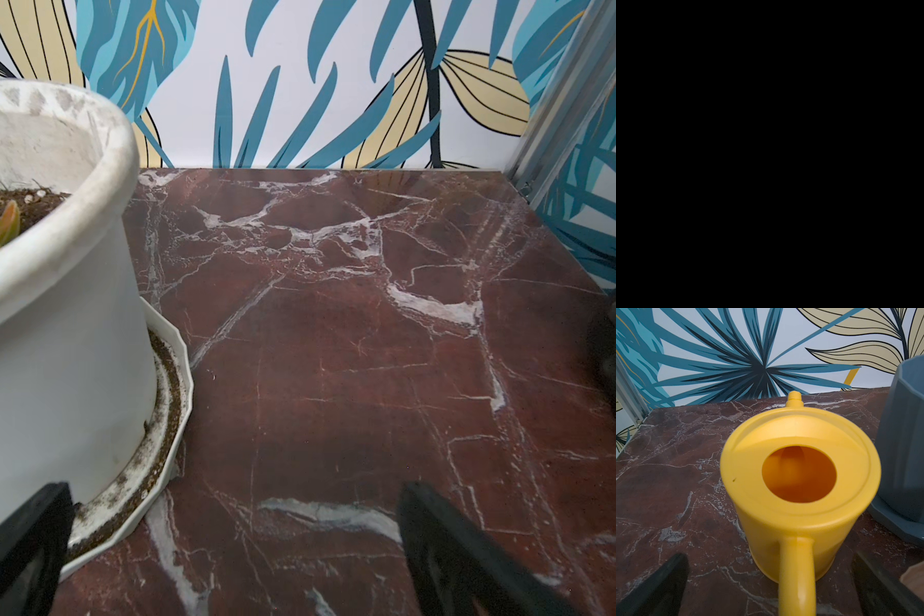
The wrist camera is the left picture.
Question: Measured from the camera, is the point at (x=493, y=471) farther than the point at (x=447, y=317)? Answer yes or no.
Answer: no

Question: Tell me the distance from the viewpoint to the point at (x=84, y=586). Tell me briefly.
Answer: Roughly 13.6 cm from the viewpoint.

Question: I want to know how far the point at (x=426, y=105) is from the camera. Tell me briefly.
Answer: Close to 41.2 cm.

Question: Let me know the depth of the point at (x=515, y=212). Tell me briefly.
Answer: Estimated at 37.6 cm.

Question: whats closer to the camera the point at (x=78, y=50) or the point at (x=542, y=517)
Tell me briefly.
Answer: Looks like the point at (x=542, y=517).

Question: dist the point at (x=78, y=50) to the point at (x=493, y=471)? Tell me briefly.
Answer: Estimated: 47.8 cm.

